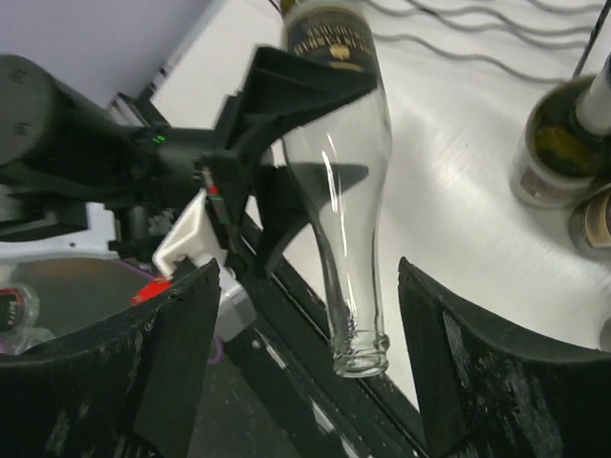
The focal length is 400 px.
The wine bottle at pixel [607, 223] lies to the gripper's right.
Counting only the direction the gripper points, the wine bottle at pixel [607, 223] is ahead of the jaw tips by 94 millimetres.
